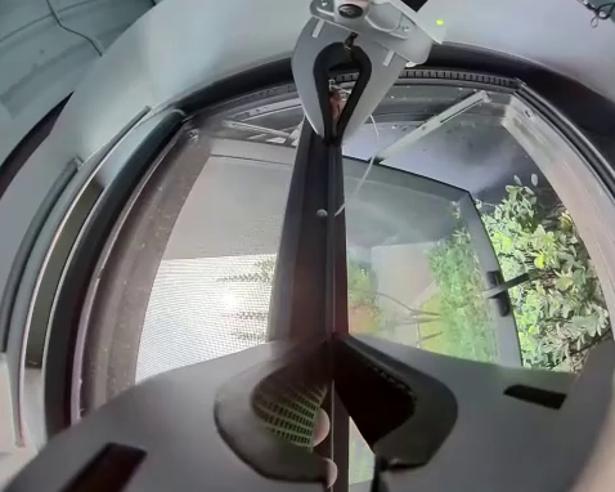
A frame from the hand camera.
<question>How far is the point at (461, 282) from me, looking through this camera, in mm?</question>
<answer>Roughly 387 millimetres.</answer>
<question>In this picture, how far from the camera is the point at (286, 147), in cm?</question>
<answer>It's 42.6 centimetres away.</answer>
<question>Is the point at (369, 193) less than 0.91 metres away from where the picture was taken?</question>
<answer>Yes.</answer>
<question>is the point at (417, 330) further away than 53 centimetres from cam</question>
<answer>No.</answer>
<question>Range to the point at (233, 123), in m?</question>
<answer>Estimated at 0.394 metres.</answer>
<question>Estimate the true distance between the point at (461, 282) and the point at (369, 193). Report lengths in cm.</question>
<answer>Estimated: 32.3 centimetres.</answer>
